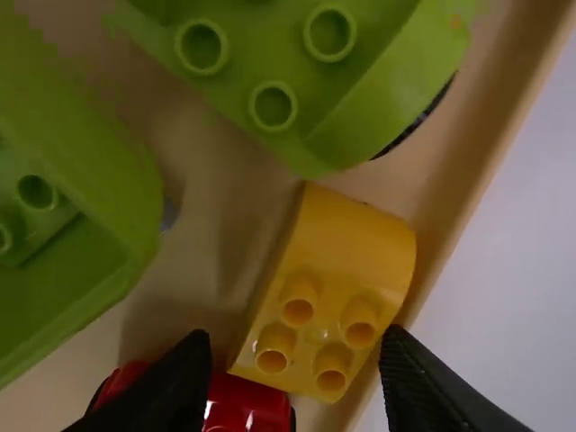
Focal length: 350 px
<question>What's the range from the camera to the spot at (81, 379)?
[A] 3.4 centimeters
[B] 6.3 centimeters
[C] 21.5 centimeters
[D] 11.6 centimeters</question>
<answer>[D]</answer>
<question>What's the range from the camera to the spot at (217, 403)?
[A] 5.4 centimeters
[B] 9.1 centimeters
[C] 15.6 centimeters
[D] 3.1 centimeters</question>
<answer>[B]</answer>
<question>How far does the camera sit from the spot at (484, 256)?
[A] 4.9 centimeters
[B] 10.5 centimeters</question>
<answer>[B]</answer>
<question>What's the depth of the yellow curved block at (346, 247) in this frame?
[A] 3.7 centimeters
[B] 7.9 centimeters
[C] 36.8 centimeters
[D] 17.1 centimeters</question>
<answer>[B]</answer>
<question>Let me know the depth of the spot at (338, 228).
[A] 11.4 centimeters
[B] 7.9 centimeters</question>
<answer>[B]</answer>
